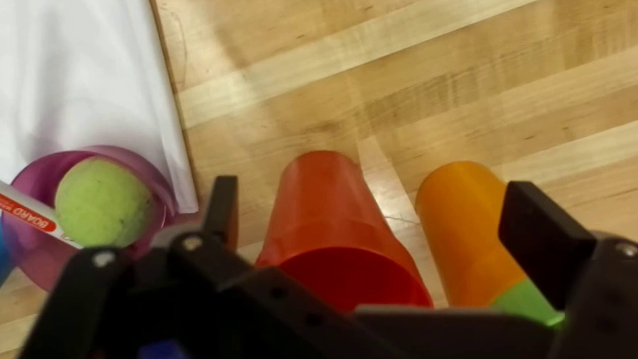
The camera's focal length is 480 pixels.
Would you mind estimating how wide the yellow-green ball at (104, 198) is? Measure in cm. About 6.1 cm.
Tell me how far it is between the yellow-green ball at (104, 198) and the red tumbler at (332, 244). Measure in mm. Best guess: 154 mm.
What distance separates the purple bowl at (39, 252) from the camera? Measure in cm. Depth: 34.6 cm.
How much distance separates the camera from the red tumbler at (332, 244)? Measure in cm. I'd estimate 22.2 cm.
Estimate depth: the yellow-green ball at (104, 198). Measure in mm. About 298 mm from the camera.
